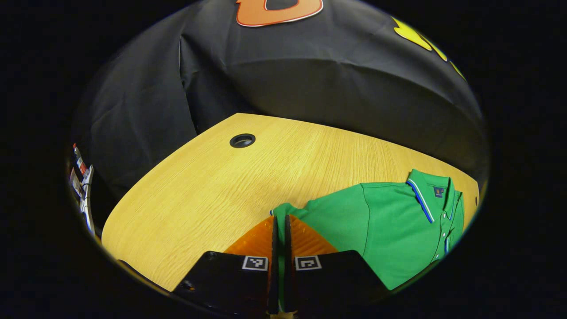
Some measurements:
Question: Pick the nearer of the surface at (x=220, y=91) and the tabletop at (x=213, y=194).
A) the surface at (x=220, y=91) B) the tabletop at (x=213, y=194)
Answer: B

Question: what depth is the surface at (x=387, y=201) at
A) 14.5 centimetres B) 5.2 centimetres C) 8.7 centimetres
Answer: A

Question: Quick check: how far is the tabletop at (x=213, y=194) from the surface at (x=303, y=109)?
A) 44.0 centimetres B) 29.6 centimetres C) 19.9 centimetres D) 13.4 centimetres
Answer: B

Question: Checking: how far is the surface at (x=320, y=204) from my camera right now?
A) 7.7 centimetres B) 15.5 centimetres
Answer: B

Question: Quick check: how far is the surface at (x=223, y=155) from the surface at (x=262, y=171)?
A) 21.9 centimetres B) 13.6 centimetres C) 8.4 centimetres D) 5.2 centimetres
Answer: C

Question: Depth to the surface at (x=303, y=109), please.
A) 19.0 centimetres B) 10.9 centimetres C) 58.0 centimetres D) 33.2 centimetres
Answer: D

